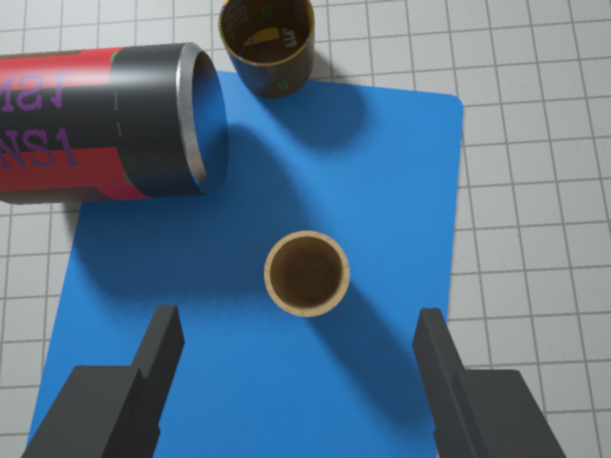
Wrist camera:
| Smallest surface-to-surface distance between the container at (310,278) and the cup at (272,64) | 0.09 meters |
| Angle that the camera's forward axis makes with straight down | 9 degrees |
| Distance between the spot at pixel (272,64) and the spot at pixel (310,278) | 0.12 meters |
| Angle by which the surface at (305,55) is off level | 88 degrees |
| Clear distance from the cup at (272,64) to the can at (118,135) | 0.01 meters |
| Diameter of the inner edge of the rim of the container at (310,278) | 0.03 meters |
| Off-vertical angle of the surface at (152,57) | 65 degrees |
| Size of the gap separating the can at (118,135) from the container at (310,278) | 0.05 meters |
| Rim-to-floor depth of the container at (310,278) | 0.05 meters |
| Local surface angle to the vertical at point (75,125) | 67 degrees |
